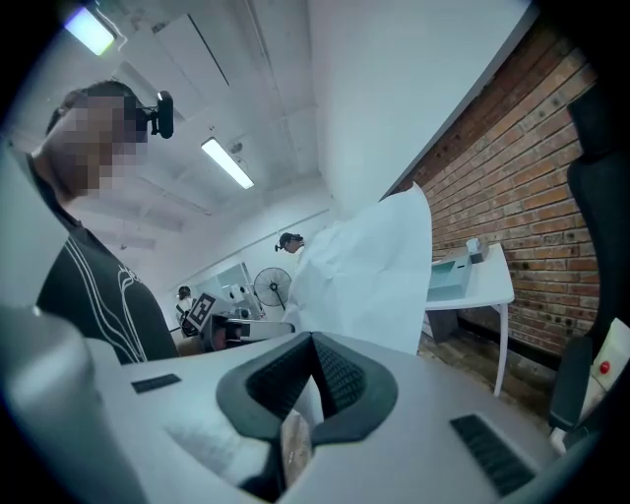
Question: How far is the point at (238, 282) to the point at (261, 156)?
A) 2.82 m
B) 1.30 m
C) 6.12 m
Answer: A)

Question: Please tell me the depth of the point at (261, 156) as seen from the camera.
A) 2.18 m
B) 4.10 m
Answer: A)

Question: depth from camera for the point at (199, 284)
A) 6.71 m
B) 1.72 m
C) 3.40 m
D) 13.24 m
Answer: C)

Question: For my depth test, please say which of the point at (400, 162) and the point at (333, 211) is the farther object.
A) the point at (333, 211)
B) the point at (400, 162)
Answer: A)

